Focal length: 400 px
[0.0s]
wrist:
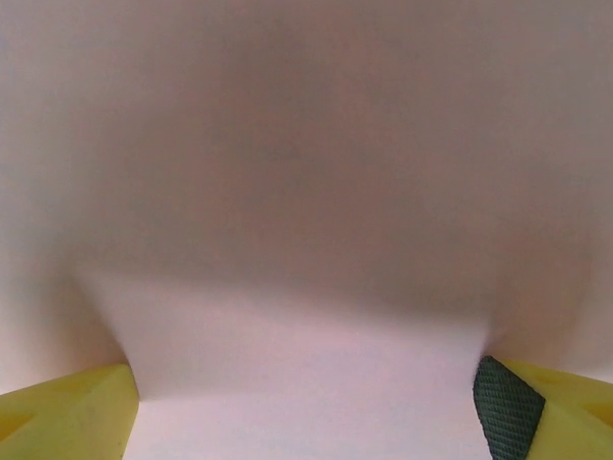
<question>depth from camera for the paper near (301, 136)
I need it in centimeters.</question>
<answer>6.8 centimeters</answer>
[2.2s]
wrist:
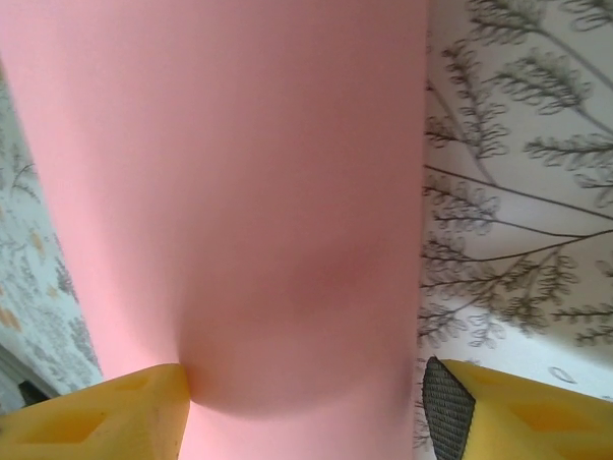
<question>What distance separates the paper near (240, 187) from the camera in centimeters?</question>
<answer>7.0 centimeters</answer>
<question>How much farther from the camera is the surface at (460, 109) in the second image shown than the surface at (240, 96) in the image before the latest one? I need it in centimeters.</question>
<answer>2.5 centimeters</answer>
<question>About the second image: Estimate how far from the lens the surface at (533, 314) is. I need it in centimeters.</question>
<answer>9.8 centimeters</answer>
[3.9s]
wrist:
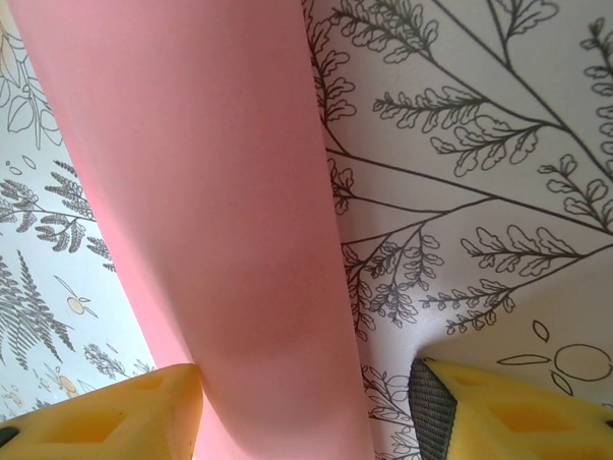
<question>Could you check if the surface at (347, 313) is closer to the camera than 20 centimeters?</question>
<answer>yes</answer>
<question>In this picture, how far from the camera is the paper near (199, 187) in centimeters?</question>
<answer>8.1 centimeters</answer>
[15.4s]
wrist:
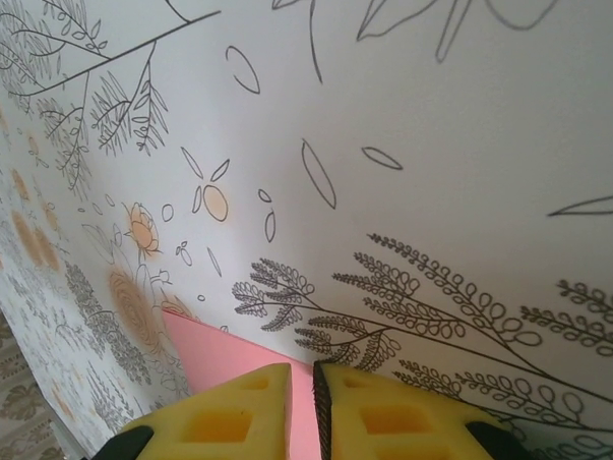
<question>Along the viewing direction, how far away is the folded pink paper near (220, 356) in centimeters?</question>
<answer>12.7 centimeters</answer>
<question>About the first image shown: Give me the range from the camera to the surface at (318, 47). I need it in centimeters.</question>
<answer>6.2 centimeters</answer>
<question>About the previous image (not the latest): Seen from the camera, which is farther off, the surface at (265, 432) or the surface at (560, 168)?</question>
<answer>the surface at (265, 432)</answer>
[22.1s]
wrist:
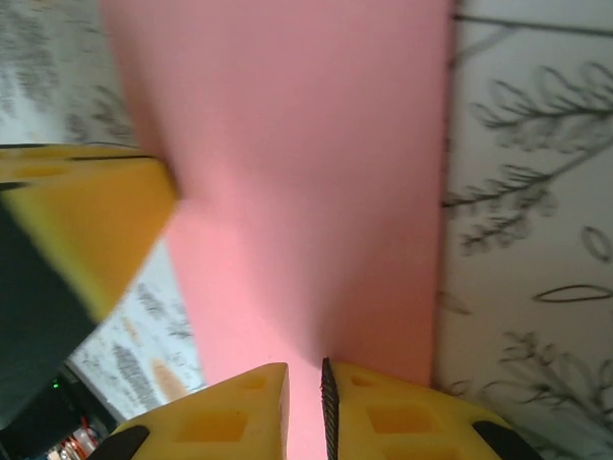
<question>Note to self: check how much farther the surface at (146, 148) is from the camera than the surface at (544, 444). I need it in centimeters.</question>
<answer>4.8 centimeters</answer>
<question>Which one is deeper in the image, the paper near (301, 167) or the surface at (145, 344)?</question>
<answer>the surface at (145, 344)</answer>
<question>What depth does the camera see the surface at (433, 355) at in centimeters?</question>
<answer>7.5 centimeters</answer>
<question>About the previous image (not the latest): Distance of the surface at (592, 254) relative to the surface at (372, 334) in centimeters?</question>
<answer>4.1 centimeters</answer>
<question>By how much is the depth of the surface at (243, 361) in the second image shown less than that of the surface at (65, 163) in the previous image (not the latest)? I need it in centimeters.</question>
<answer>7.0 centimeters</answer>
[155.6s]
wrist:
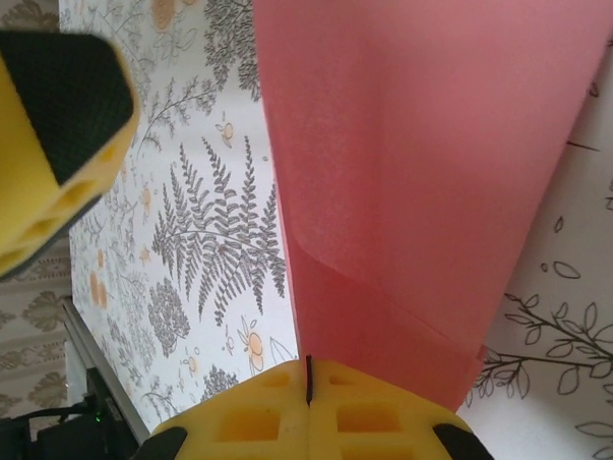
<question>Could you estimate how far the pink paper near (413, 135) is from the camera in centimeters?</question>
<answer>10.6 centimeters</answer>
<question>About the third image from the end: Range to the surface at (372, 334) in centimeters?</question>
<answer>7.8 centimeters</answer>
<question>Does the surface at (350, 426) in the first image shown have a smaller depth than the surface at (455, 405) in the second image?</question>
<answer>no</answer>
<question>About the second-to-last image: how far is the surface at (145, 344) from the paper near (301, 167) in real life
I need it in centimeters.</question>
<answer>16.0 centimeters</answer>
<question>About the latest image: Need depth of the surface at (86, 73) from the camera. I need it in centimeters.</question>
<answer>6.9 centimeters</answer>
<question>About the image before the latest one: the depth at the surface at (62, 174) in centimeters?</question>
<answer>8.8 centimeters</answer>
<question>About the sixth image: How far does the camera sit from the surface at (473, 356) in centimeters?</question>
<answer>10.1 centimeters</answer>
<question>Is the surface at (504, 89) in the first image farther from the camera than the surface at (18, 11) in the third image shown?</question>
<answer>no</answer>
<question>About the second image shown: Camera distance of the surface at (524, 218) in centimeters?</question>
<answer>9.1 centimeters</answer>
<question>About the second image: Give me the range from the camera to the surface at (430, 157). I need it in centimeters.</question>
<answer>9.8 centimeters</answer>
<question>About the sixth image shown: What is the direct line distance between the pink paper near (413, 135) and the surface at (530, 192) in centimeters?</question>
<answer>3.3 centimeters</answer>
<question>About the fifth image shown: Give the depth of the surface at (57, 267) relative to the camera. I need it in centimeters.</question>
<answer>8.2 centimeters</answer>
